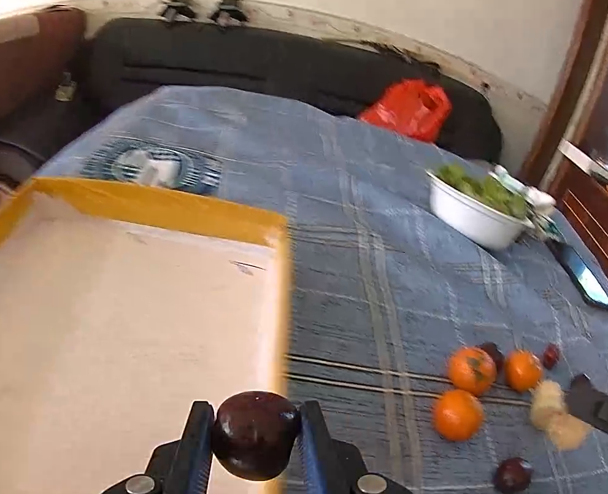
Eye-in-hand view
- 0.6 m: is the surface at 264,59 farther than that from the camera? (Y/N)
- Y.
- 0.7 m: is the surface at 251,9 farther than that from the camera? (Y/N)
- Y.
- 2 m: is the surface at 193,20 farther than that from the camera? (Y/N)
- N.
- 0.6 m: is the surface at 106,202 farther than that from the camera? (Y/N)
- N.
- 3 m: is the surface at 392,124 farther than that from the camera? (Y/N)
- N.
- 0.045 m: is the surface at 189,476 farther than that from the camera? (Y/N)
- Y.
